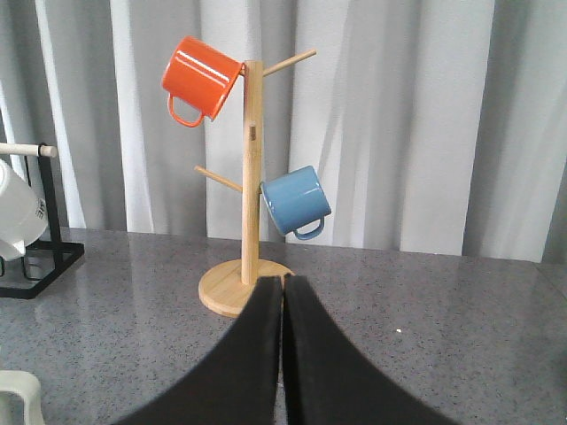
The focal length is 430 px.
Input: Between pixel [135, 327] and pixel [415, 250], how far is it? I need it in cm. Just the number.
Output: 42.8
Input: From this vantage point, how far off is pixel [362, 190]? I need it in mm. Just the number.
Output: 661
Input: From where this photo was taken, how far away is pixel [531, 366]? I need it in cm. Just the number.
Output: 45.1
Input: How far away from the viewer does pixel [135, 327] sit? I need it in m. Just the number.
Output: 0.487
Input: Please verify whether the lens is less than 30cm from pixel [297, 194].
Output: no
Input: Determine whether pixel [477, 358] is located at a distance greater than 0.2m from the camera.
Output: yes
